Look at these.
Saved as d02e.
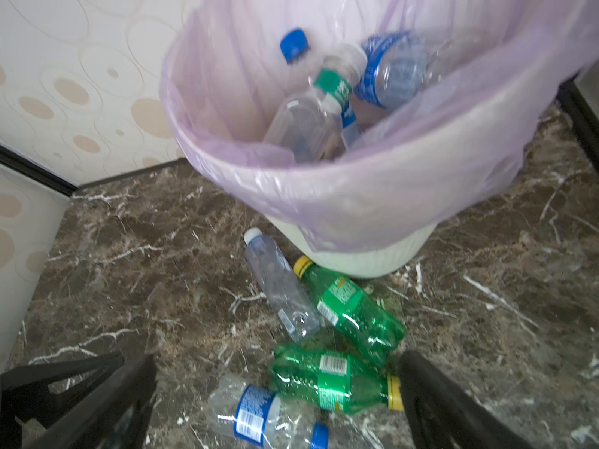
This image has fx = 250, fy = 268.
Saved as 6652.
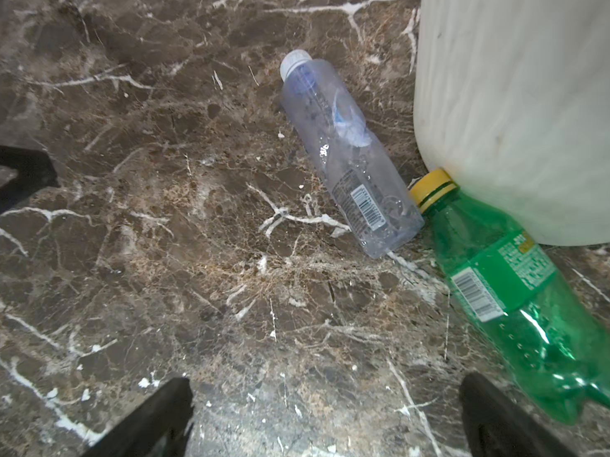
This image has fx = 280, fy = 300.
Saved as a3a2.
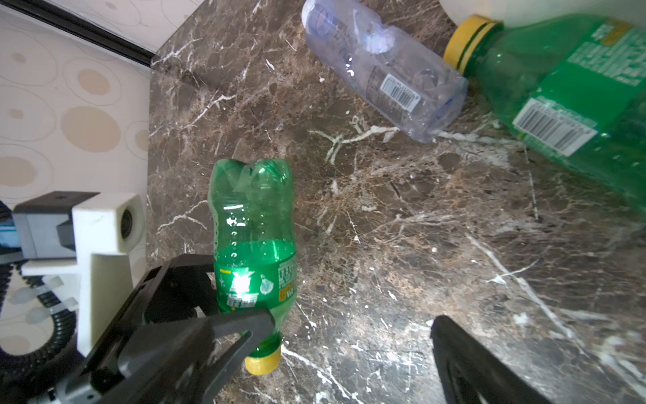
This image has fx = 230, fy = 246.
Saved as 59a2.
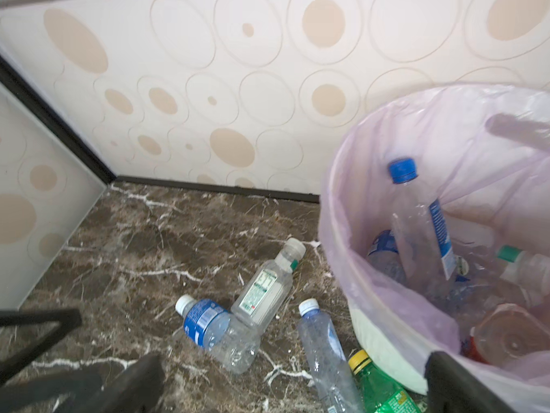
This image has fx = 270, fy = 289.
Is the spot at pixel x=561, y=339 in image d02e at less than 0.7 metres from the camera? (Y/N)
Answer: Y
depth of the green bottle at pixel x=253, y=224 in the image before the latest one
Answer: Maybe 0.154 metres.
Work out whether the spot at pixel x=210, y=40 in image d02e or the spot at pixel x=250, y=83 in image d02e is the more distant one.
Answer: The spot at pixel x=250, y=83 in image d02e is more distant.
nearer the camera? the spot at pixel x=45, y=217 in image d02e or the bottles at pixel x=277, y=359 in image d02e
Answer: The bottles at pixel x=277, y=359 in image d02e is closer to the camera.
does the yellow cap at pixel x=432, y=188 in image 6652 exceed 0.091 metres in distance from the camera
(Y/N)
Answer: Y
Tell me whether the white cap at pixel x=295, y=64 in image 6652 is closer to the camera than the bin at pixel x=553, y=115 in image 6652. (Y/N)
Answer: N
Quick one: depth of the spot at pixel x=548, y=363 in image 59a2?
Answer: The spot at pixel x=548, y=363 in image 59a2 sits about 0.140 metres away.
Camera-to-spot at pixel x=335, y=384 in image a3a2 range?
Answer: About 0.244 metres.
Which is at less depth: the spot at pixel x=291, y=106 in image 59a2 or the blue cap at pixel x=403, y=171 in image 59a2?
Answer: The closer one is the blue cap at pixel x=403, y=171 in image 59a2.
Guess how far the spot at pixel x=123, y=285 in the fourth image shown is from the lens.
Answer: 0.592 metres.
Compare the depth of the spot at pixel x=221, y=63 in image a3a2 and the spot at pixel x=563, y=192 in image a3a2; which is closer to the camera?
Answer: The closer one is the spot at pixel x=563, y=192 in image a3a2.
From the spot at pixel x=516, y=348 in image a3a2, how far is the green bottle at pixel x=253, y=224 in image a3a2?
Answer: Close to 0.202 metres.
